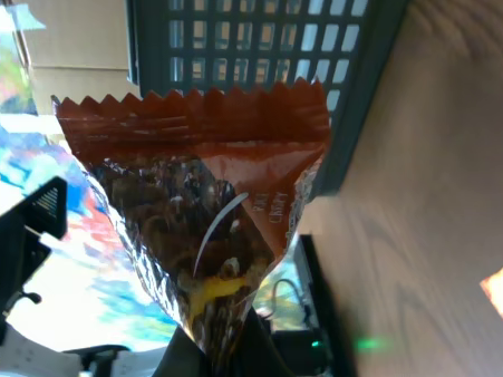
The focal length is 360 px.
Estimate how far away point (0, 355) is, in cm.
48.5
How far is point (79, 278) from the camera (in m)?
1.372
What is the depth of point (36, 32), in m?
0.796
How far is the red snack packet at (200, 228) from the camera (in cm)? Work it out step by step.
True size: about 5.9 cm
Opposite edges: (190, 94), (211, 359)
Apparent size = sqrt((211 - 190)^2 + (359 - 94)^2) = 266 px
Depth = focal length * true size / apparent size = 360 * 5.9 / 266 = 8.0 cm
